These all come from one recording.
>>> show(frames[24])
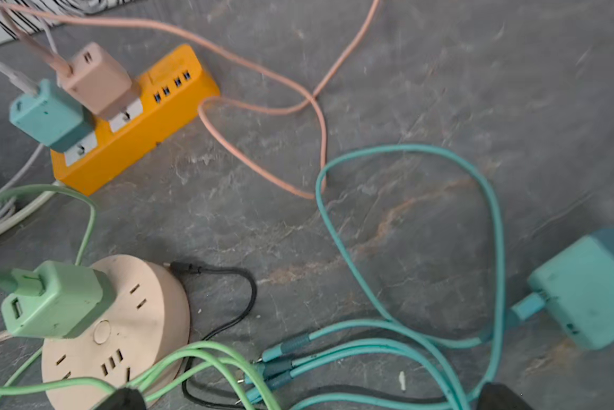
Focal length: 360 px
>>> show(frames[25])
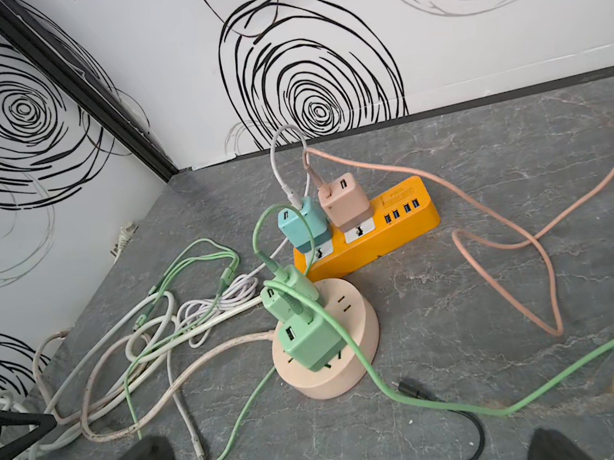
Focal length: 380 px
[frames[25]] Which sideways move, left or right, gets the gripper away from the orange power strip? left
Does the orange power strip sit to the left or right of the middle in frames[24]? left
